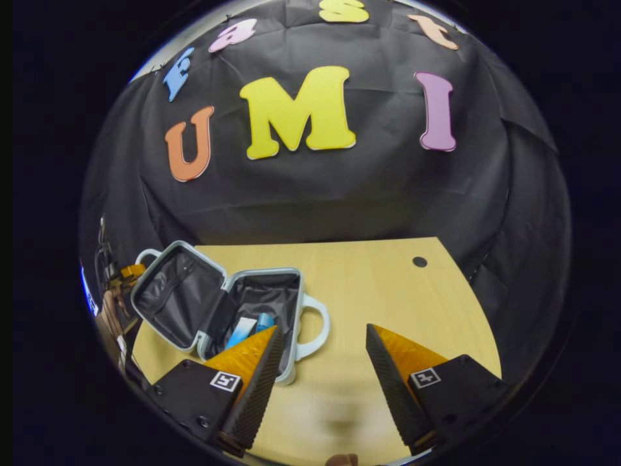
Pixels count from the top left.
Under 45in from the camera, the light wooden table at pixel <375, 292>?
yes
Estimate the camera's range to pixel <433, 323>.
Its depth is about 16.5in.
So how far away from us is pixel <284, 178> in this picture?
The depth is 28.1in.
Please tell me the depth of pixel <240, 128> as seen from the camera.
25.0in.
i need the depth for pixel <277, 401>
12.1in.
